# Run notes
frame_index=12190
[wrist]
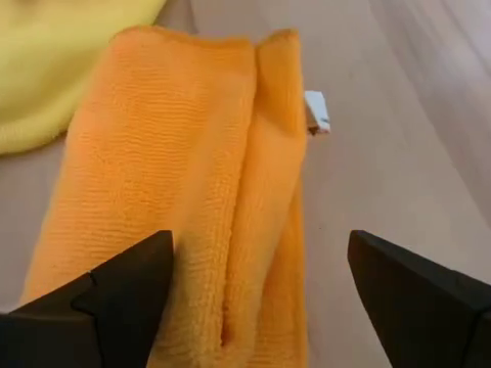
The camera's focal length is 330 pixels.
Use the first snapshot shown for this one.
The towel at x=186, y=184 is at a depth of 12.6 cm.
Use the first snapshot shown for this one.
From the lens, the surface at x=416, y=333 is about 7.7 cm away.
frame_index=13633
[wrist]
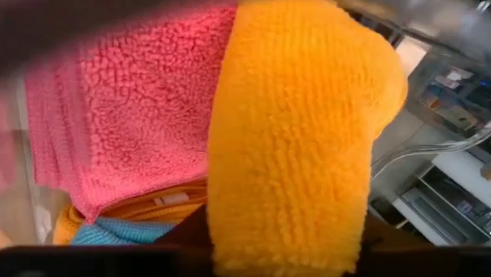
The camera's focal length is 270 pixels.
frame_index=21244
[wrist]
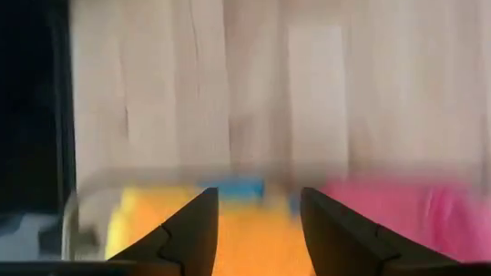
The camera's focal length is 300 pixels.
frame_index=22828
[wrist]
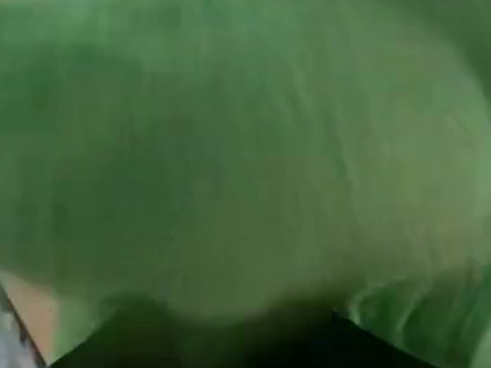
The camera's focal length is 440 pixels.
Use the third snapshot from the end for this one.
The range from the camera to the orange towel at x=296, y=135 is 6.4 cm.
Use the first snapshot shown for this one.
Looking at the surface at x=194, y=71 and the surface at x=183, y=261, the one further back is the surface at x=194, y=71.
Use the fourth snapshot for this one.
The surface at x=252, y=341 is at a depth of 9.0 cm.
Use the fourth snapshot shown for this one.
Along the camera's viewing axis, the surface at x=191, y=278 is 9.5 cm out.
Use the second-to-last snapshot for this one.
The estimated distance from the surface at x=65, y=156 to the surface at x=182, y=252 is 26.3 cm.
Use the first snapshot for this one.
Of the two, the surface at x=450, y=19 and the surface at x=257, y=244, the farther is the surface at x=450, y=19.
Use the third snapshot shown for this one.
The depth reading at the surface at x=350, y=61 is 22.8 cm.
